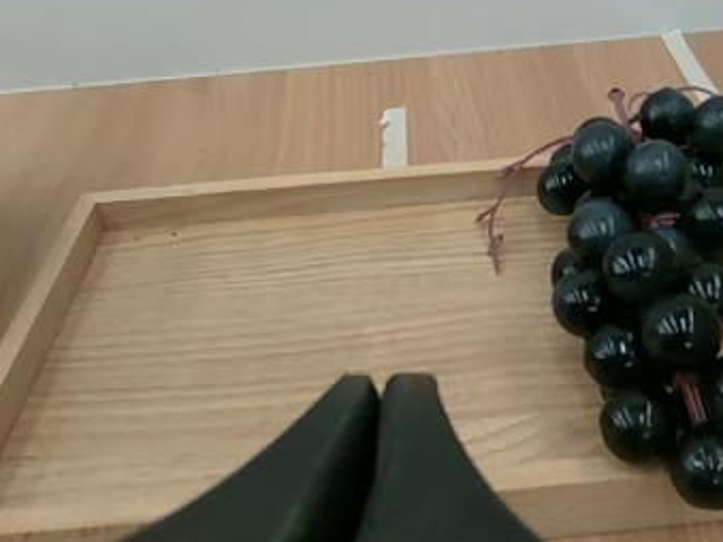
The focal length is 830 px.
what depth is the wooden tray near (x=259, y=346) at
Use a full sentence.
The distance from the camera to the wooden tray near (x=259, y=346) is 12 in.

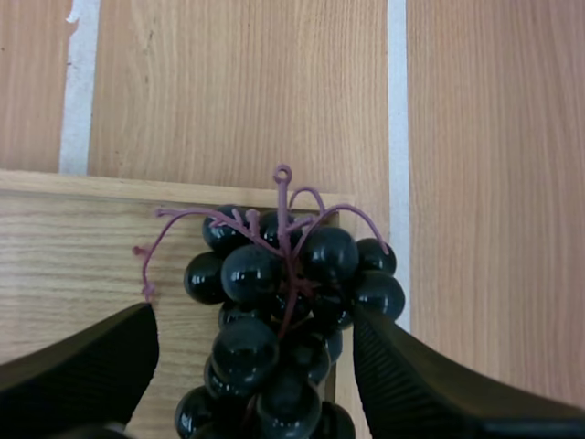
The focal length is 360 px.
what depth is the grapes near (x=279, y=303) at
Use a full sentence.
The distance from the camera to the grapes near (x=279, y=303) is 5 in.

